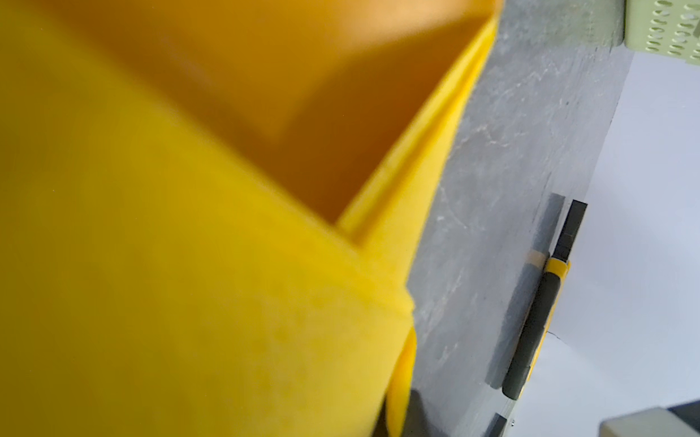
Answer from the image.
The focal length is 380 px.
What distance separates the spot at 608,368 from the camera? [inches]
21.6 in.
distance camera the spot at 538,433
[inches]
24.5 in.
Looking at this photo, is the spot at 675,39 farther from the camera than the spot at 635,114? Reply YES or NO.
NO.
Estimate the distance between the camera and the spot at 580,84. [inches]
7.7 in.
